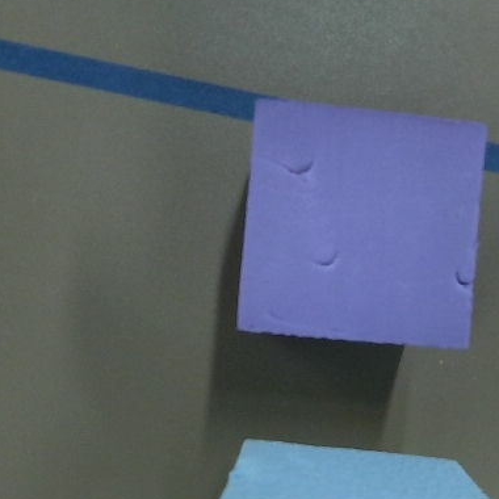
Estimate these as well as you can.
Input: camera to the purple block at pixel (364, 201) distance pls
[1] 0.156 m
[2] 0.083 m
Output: 1
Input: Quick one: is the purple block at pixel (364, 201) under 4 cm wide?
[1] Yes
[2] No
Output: 2
